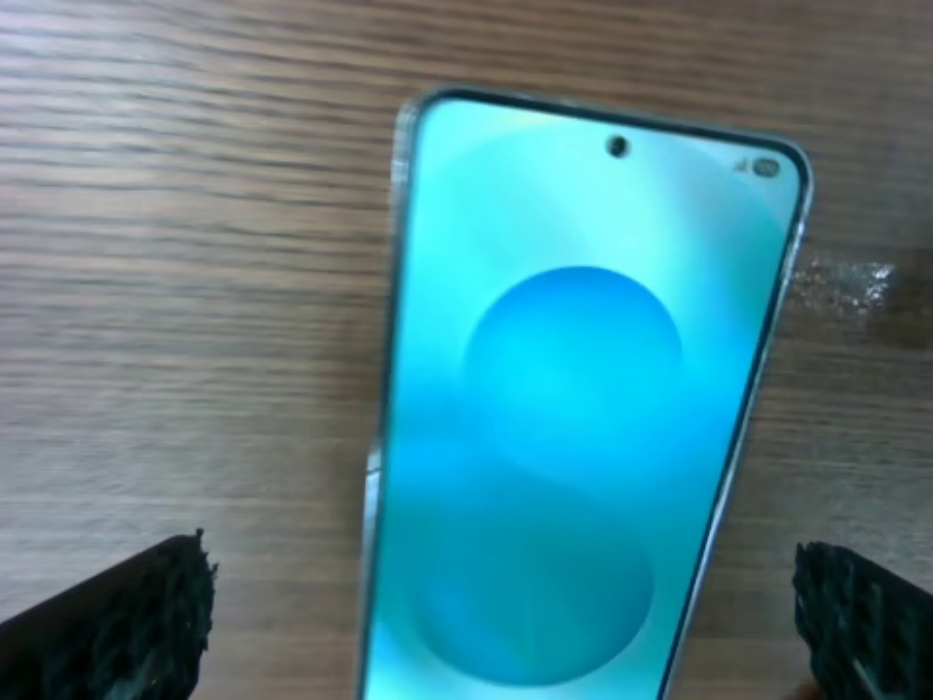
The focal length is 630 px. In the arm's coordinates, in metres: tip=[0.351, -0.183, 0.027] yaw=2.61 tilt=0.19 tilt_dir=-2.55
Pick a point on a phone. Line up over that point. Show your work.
Phone: at (574, 389)
Going straight down, the gripper lands at: (500, 489)
Gap right in the picture ≈ 0.014 m
Gap up in the picture ≈ 0.020 m
Picture right, in the arm's axes = (cos(yaw), sin(yaw)) = (cos(2.61), sin(2.61)) = (-0.862, 0.507)
Picture up, in the arm's axes = (-sin(yaw), cos(yaw)) = (-0.507, -0.862)
Move = gap right · picture right + gap up · picture up = 0.014 · (-0.862, 0.507) + 0.020 · (-0.507, -0.862) = (-0.022, -0.010) m
New position = tip + move = (0.351, -0.183) + (-0.022, -0.010) = (0.329, -0.193) m
Distance to move = √((-0.022)² + (-0.010)²) = 0.024 m
Already lined up (within 0.02 m)? 0.024 ≥ 0.02, so no
